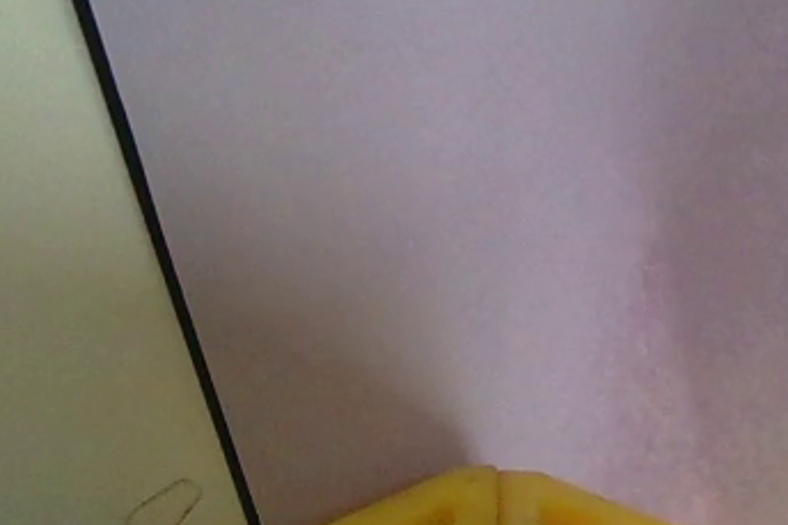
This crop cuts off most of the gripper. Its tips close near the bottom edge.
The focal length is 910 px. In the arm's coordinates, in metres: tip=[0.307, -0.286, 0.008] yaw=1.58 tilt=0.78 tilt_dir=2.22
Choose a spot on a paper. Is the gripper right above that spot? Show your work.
Paper: at (621, 56)
Going straight down, the gripper lands at: (473, 512)
Gap right in the picture ~ 0.021 m
Gap up in the picture ~ 0.050 m
Picture right, in the arm's axes = (cos(yaw), sin(yaw)) = (cos(1.58), sin(1.58)) = (-0.009, 1.000)
Picture up, in the arm's axes = (-sin(yaw), cos(yaw)) = (-1.000, -0.009)
Move = gap right * picture right + gap up * picture up = 0.021 * (-0.009, 1.000) + 0.050 * (-1.000, -0.009) = (-0.050, 0.021) m
Target = tip + move = (0.307, -0.286) + (-0.050, 0.021) = (0.257, -0.265) m
Distance to move = sqrt((-0.050)**2 + 0.021**2) = 0.054 m
Lined up (within 0.02 m)? 0.054 >= 0.02, so no
